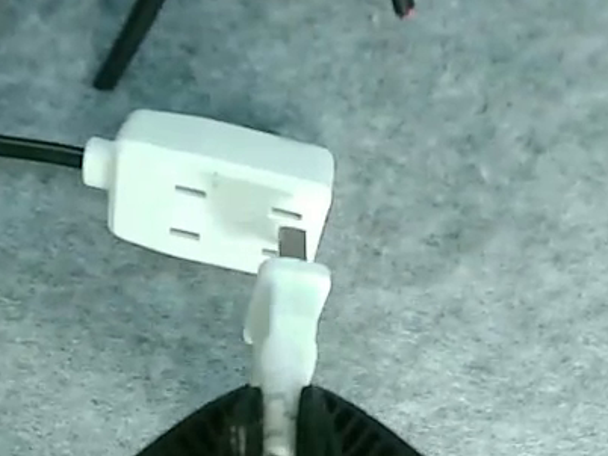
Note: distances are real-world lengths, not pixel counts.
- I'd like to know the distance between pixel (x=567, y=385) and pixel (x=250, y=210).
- 12.2 cm
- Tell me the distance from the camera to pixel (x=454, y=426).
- 22.0 cm
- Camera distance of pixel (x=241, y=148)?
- 15.6 cm
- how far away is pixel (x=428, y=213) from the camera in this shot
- 17.5 cm
